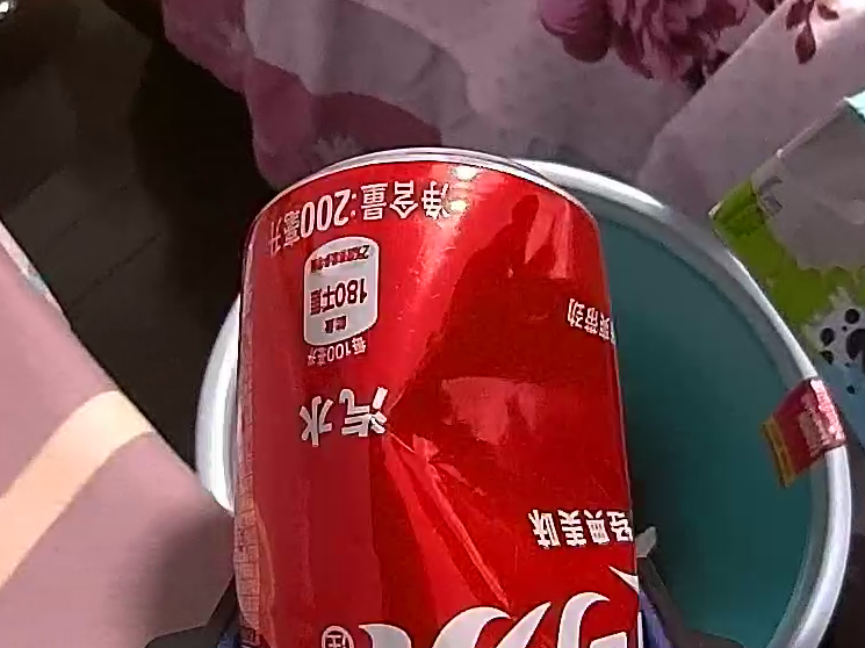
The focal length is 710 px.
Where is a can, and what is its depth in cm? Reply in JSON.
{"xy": [432, 495], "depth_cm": 7.3}
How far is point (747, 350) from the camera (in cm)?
27.8
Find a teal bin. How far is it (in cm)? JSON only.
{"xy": [748, 553], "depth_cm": 28.2}
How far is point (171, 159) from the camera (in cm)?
83.4
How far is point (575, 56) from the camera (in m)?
0.300
